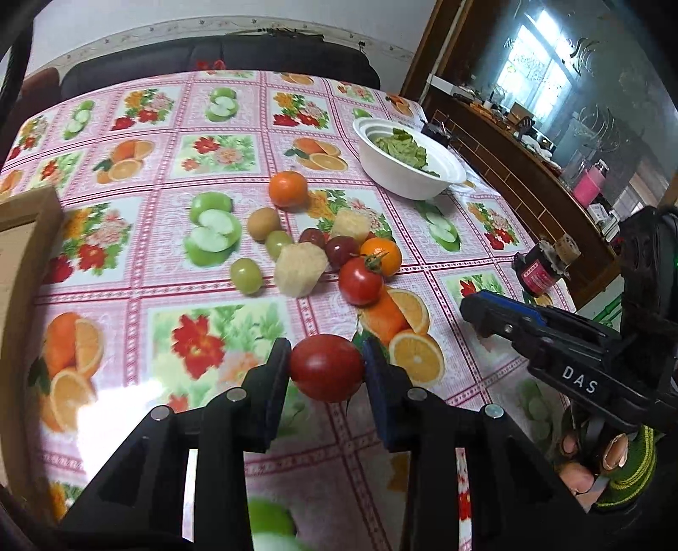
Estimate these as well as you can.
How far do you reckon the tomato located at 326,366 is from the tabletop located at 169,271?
139 mm

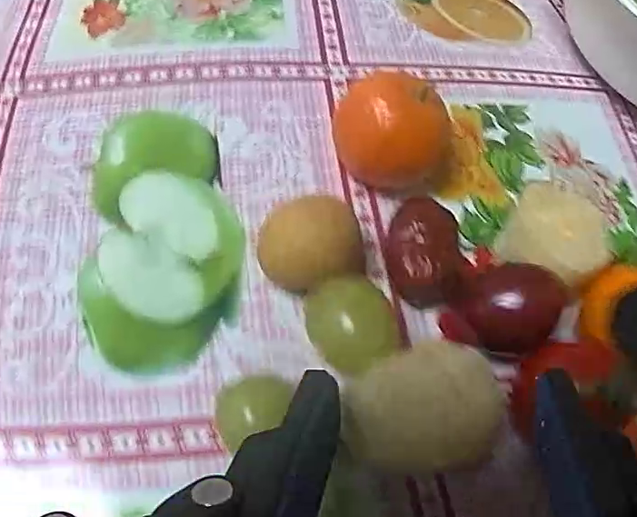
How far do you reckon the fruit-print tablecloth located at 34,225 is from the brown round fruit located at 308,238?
86 mm

